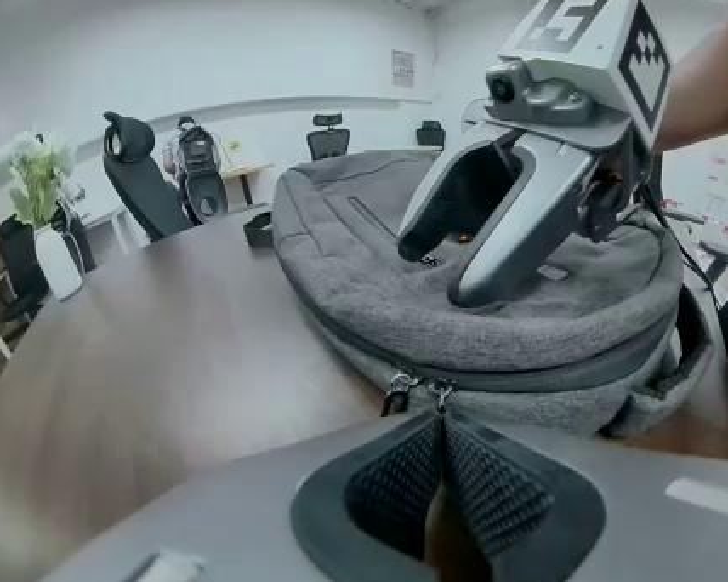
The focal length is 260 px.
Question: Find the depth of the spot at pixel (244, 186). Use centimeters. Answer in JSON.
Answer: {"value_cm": 273}

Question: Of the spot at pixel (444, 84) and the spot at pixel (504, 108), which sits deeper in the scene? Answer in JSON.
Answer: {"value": "spot at pixel (444, 84)"}

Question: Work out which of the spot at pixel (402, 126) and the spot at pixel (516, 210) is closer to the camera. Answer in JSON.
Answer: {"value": "spot at pixel (516, 210)"}

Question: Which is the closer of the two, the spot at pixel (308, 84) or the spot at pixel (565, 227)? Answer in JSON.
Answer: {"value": "spot at pixel (565, 227)"}

